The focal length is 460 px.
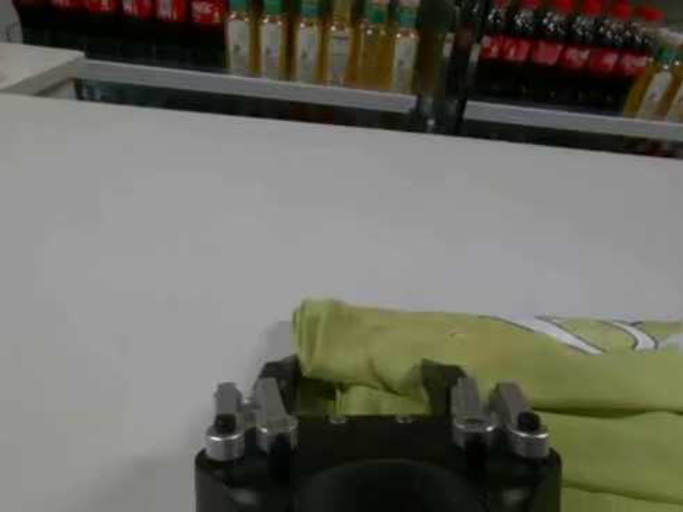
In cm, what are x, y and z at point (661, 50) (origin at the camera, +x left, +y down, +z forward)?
(-73.7, -47.2, 106.8)

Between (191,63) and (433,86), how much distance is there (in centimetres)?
52.5

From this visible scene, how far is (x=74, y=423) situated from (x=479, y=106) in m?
1.048

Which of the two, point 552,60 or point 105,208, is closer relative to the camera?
point 105,208

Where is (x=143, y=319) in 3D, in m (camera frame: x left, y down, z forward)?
(0.111, 0.036, 0.254)

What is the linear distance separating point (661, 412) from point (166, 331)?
10.48 inches

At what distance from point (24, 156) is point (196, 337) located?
28.7 centimetres

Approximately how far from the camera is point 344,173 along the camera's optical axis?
0.459 meters

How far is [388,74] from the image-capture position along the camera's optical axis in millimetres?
1038

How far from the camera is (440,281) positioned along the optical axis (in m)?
0.326

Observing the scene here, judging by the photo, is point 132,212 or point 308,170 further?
point 308,170

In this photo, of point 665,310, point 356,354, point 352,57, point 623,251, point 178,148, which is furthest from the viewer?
point 352,57

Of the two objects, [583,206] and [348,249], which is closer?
[348,249]

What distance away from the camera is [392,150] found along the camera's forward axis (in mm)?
527

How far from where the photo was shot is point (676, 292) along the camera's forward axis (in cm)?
35.7

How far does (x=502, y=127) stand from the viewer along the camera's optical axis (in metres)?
1.276

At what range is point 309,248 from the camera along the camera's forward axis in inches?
13.34

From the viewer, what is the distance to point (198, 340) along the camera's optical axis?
9.73 inches

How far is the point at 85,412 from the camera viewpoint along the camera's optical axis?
7.94 inches

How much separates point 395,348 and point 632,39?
3.779ft

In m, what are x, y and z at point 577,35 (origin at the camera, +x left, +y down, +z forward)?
(-0.528, -0.491, 1.033)

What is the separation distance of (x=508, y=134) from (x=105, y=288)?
1251 mm

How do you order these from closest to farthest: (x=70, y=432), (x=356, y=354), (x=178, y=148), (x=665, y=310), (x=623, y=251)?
(x=70, y=432) < (x=356, y=354) < (x=665, y=310) < (x=623, y=251) < (x=178, y=148)
